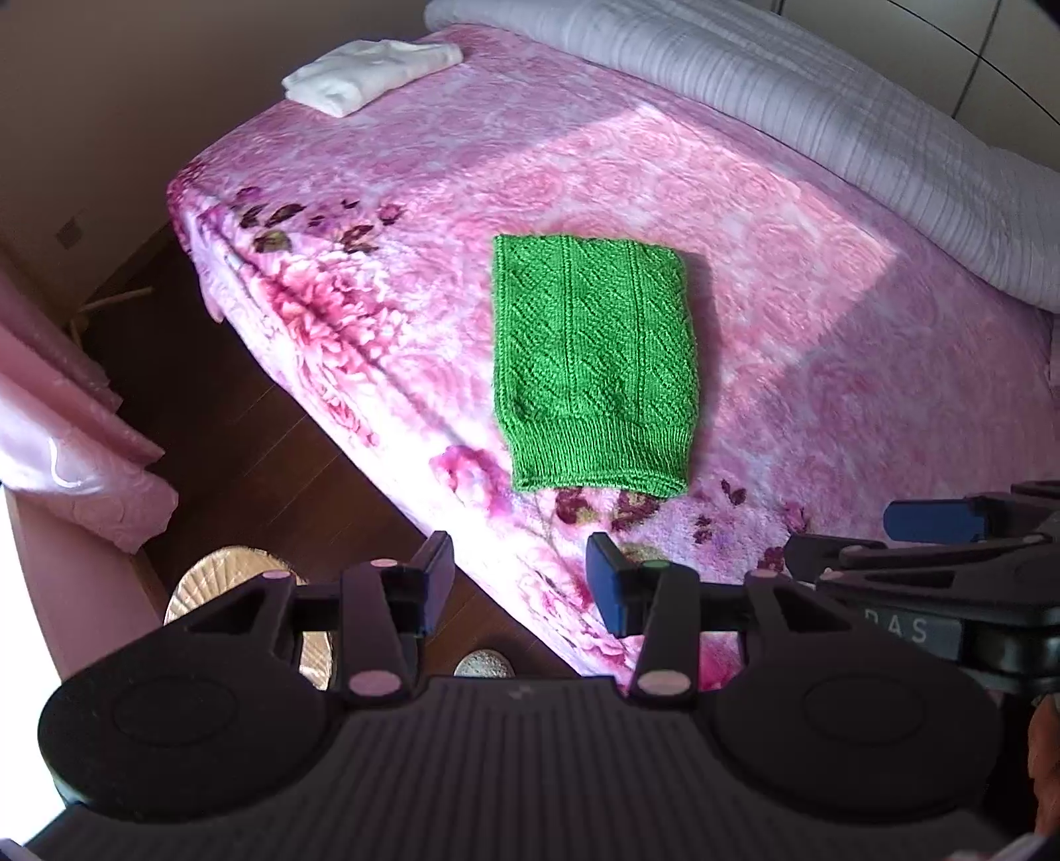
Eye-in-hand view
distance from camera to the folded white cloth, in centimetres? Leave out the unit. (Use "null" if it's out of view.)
68.2

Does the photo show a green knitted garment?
yes

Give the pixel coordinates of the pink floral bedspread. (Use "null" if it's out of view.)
(829, 371)

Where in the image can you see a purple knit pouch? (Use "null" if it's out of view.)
null

